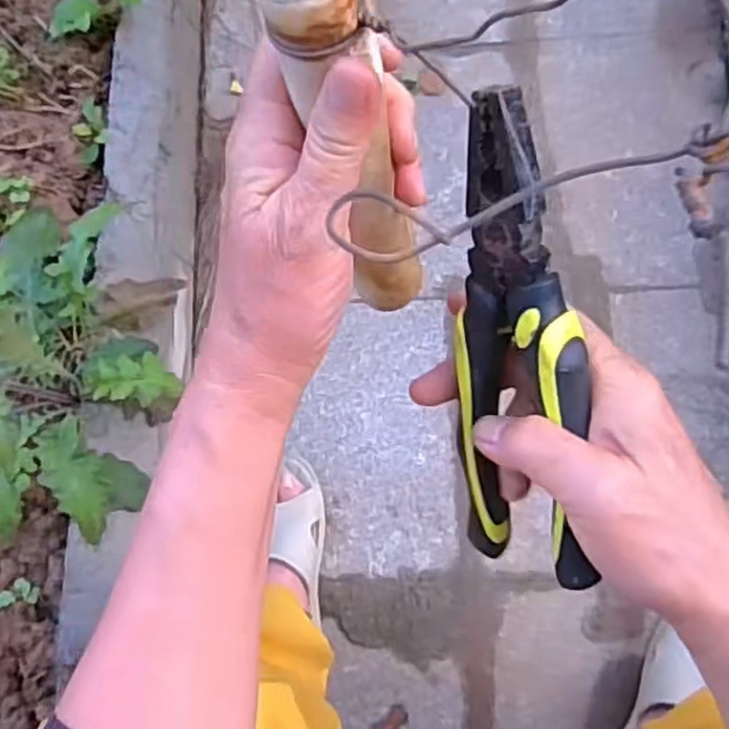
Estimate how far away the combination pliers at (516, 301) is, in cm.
28.8
